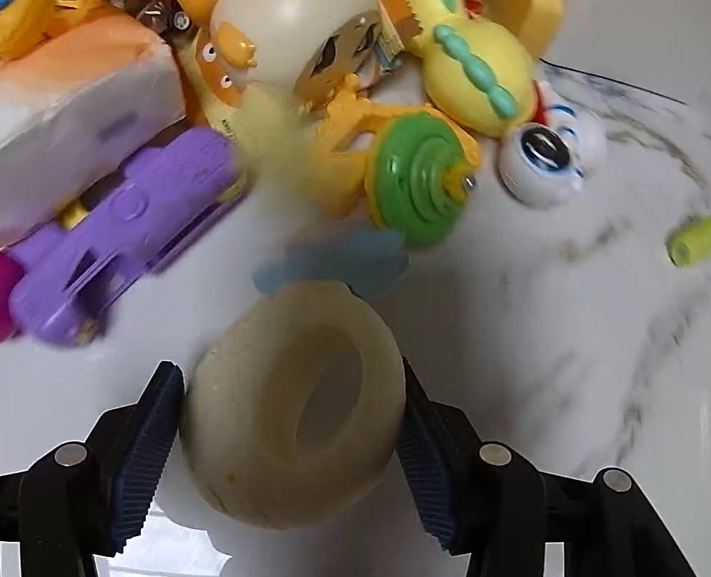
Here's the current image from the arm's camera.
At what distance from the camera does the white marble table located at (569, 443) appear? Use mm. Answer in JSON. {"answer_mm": 152}
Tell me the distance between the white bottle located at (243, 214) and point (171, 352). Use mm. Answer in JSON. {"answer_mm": null}
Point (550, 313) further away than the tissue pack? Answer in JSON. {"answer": true}
